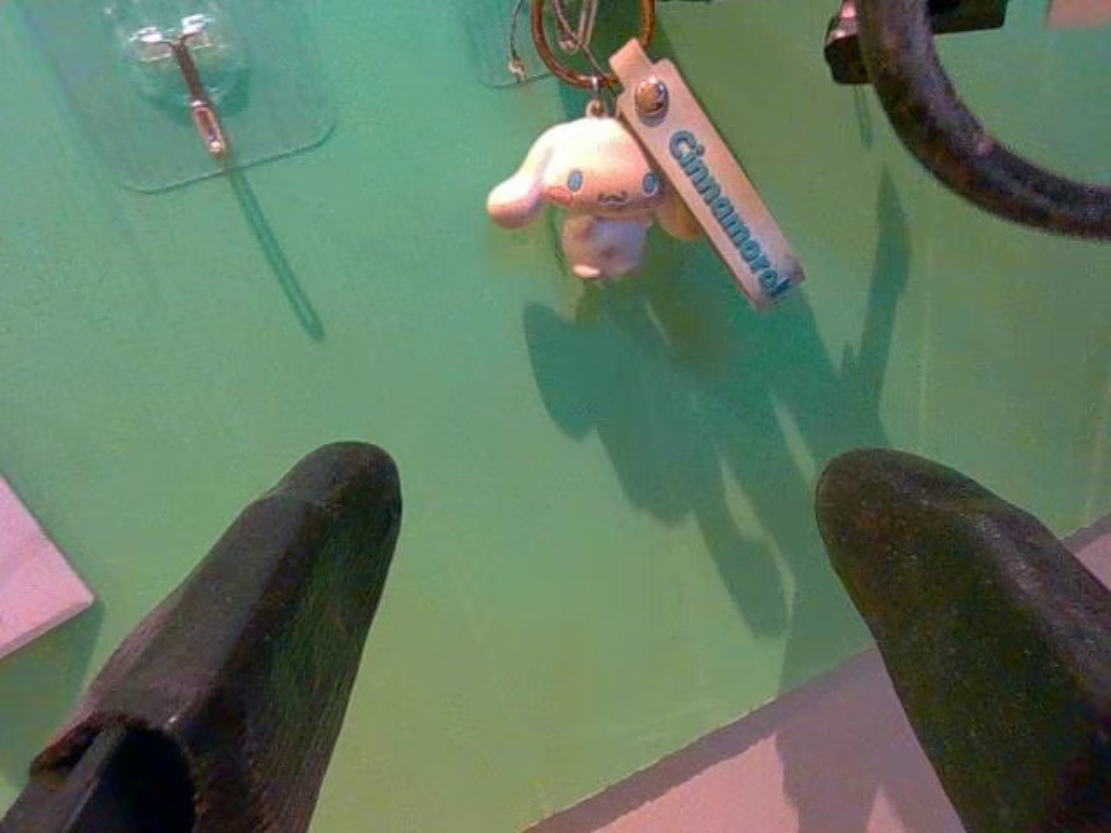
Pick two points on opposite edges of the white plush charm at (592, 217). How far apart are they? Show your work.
Actual size ≈ 4.4 cm
Endpoints: (536, 141), (629, 268)
Size in the image = sqrt((629 - 536)^2 + (268 - 141)^2) = 157 px
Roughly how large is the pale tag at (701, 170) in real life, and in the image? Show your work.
Actual size ≈ 7.0 cm
Endpoints: (620, 49), (783, 293)
Size in the image = sqrt((783 - 620)^2 + (293 - 49)^2) = 293 px
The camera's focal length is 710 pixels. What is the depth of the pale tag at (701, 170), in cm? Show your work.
Distance from the camera = focal length * actual size / size in the image = 710 * 7.0 / 293 = 17.0 cm
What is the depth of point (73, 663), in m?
0.20
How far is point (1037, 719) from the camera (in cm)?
6.0
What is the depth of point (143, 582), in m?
0.20
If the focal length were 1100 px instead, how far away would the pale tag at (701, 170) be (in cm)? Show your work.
Distance from the camera = focal length * actual size / size in the image = 1100 * 7.0 / 293 = 26.3 cm
